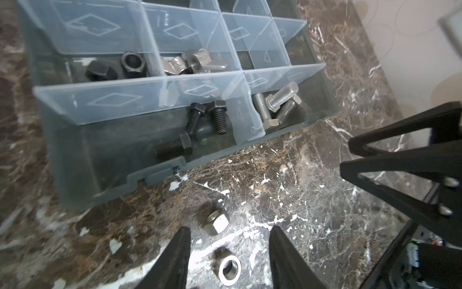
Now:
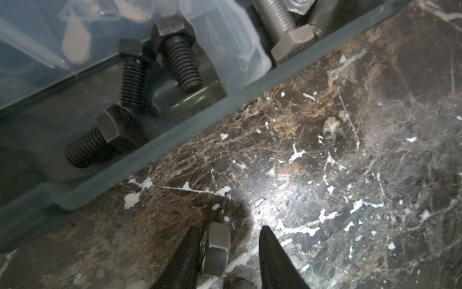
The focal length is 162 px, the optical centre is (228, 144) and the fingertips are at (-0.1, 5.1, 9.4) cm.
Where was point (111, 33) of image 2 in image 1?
[188, 97]
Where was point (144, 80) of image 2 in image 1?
[198, 122]
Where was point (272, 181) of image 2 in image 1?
[252, 192]
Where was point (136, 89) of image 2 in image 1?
[194, 126]
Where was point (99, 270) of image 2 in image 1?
[145, 227]
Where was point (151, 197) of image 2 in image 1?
[185, 186]
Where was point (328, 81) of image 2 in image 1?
[283, 145]
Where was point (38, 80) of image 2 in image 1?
[148, 109]
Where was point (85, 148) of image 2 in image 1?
[168, 148]
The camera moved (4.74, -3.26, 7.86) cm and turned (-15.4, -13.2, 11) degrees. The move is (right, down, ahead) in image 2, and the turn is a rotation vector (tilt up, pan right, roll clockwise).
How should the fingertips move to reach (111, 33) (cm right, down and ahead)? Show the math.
Match in image 1: (188, 97)
Lens distortion: small
Corrected for the turn = (188, 97) rotated by (15.4, 13.2, -11) degrees = (211, 54)
Shift in x = 211 − 111 = 100 px
Pixels from centre = 211 − 228 = -17 px
Depth = (focal length × move right − pixels from centre × move ahead) / shift = (162 × 4.74 − (-17) × 7.86) / 100 = (767.88 − (-133.62)) / 100 = 901.5 / 100 = 9.0 cm
Right of the camera ≈ -6.6 cm
Down from the camera ≈ -5.8 cm
From the fingertips = (right, down, depth) − fingertips = (-6.6, -5.8, 9.0) − (-0.1, 5.1, 9.4) = (-6.5, -10.9, -0.4) cm
Would closing now pinch that exact spot? no
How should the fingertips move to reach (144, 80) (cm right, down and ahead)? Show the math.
Match in image 1: (198, 122)
Lens distortion: small
Corrected for the turn = (198, 122) rotated by (15.4, 13.2, -11) degrees = (227, 79)
Shift in x = 227 − 144 = 83 px
Pixels from centre = 227 − 228 = -1 px
Depth = (focal length × move right − pixels from centre × move ahead) / shift = (162 × 4.74 − (-1) × 7.86) / 83 = (767.88 − (-7.86)) / 83 = 775.74 / 83 = 9.3 cm
Right of the camera ≈ -4.9 cm
Down from the camera ≈ -3.4 cm
From the fingertips = (right, down, depth) − fingertips = (-4.9, -3.4, 9.3) − (-0.1, 5.1, 9.4) = (-4.8, -8.5, -0.1) cm
Would closing now pinch that exact spot? no
